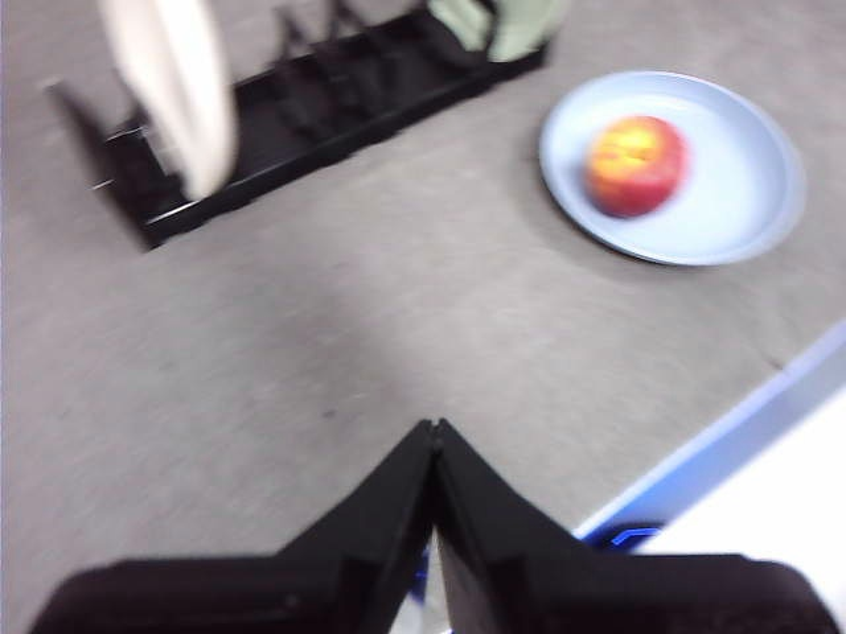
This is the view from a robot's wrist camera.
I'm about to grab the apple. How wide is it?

Probably around 7.5 cm.

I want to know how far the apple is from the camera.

About 44.5 cm.

